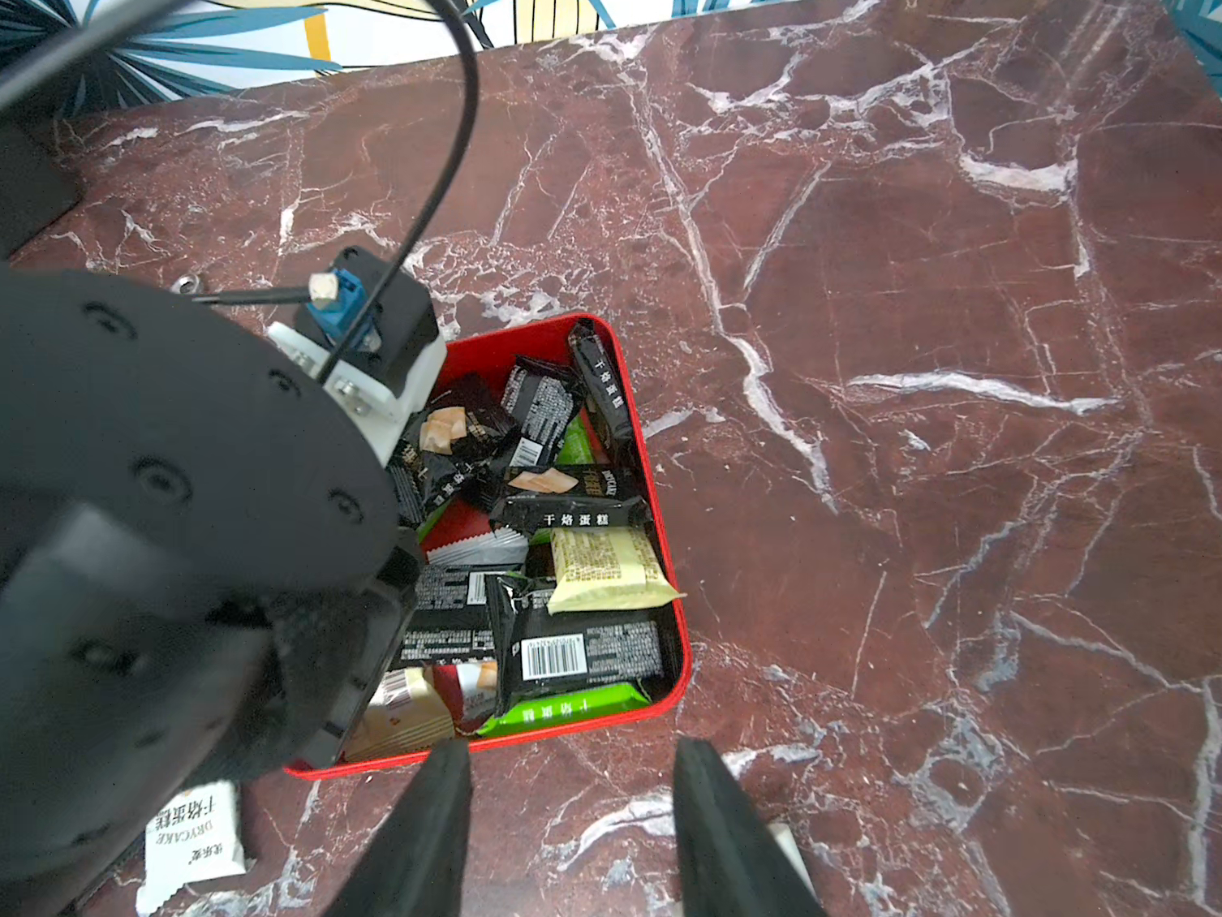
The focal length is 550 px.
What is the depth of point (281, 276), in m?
0.41
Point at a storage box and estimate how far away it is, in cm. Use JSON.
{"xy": [486, 355], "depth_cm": 30.5}
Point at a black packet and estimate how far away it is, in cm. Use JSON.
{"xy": [578, 650], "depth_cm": 23.3}
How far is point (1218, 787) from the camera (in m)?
0.23
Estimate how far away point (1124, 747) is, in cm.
23.7
